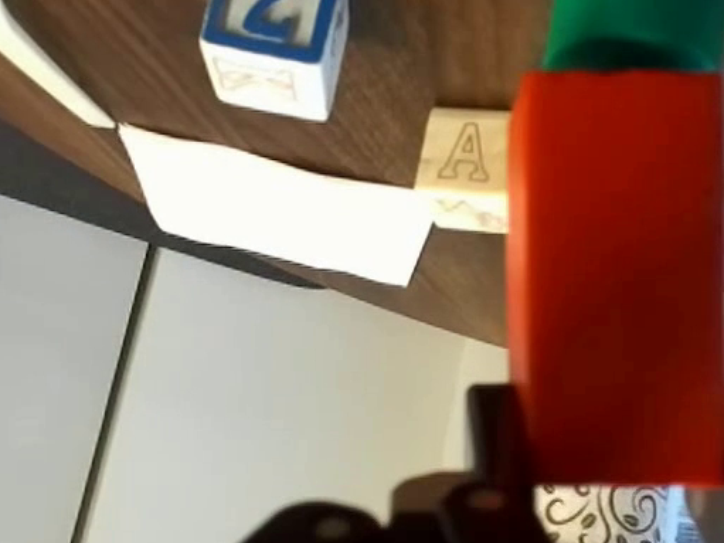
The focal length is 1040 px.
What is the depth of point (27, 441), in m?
1.622
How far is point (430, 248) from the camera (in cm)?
45.7
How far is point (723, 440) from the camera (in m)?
0.148
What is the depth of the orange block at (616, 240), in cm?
15.2
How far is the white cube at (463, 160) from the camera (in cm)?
32.3
